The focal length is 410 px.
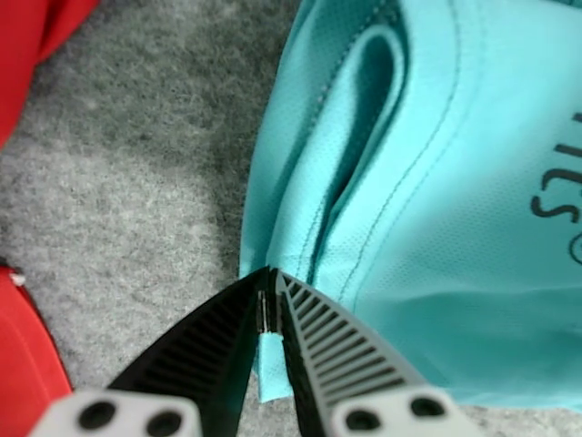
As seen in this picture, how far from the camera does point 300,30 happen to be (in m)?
0.12

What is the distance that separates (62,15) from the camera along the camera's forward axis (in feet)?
0.38

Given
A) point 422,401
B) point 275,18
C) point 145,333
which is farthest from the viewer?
point 145,333

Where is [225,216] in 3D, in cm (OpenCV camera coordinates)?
(-2.1, 0.1, 14.9)

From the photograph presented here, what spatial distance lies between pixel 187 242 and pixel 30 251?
6.1cm

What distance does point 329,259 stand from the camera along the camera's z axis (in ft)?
0.45

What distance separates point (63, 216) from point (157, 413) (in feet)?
0.35

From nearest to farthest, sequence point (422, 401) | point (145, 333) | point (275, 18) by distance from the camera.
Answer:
point (422, 401), point (275, 18), point (145, 333)

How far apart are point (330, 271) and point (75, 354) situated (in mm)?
120

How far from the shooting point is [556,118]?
121mm

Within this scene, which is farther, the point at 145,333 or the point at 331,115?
the point at 145,333

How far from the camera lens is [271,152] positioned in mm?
129

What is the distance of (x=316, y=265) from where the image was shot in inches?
5.50

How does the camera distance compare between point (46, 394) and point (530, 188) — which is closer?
point (530, 188)

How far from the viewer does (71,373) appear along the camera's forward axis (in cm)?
18.5

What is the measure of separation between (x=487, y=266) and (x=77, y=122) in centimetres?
14.7

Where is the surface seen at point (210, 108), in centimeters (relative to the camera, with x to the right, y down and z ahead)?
(-2.4, -3.4, 13.3)

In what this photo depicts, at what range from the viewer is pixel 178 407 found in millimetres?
72

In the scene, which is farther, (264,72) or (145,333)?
(145,333)

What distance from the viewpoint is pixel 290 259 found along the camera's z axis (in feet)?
0.45

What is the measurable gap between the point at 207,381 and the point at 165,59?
0.10 meters

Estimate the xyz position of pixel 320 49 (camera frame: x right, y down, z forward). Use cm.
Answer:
(1.0, -4.6, 11.7)

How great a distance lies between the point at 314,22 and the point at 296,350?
86 millimetres
